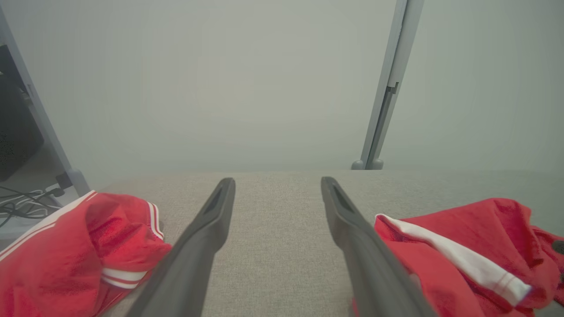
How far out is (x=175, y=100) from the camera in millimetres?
611

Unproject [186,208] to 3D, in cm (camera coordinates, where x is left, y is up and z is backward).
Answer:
(14.7, -6.3, -33.8)

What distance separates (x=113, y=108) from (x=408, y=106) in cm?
88.6

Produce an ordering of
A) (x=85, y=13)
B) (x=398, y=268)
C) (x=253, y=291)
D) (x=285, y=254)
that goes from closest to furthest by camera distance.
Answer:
(x=398, y=268) < (x=253, y=291) < (x=285, y=254) < (x=85, y=13)

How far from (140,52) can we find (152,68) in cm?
4.4

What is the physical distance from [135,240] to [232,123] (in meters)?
0.491

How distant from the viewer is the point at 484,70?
2.056ft

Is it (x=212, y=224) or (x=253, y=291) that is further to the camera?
(x=253, y=291)

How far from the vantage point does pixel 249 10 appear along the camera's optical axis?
523 mm

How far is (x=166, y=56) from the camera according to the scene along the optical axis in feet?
1.814

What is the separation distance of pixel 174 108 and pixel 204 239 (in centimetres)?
64.8

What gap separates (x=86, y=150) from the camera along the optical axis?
65.7 centimetres

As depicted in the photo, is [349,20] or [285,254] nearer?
[285,254]

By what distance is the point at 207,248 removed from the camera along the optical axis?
7.2 cm

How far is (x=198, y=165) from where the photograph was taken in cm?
71.7

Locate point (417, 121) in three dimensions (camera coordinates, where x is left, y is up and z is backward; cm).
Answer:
(-45.4, 15.6, -70.8)

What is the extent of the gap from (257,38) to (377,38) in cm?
32.2

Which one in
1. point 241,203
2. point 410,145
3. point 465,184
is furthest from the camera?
point 410,145

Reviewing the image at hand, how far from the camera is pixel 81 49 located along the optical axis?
0.519 m

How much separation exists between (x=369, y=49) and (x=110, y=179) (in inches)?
35.49

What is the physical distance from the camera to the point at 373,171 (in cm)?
46.3

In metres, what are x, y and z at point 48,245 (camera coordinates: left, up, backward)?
(0.196, -0.066, -0.173)

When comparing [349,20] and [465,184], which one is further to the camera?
[349,20]
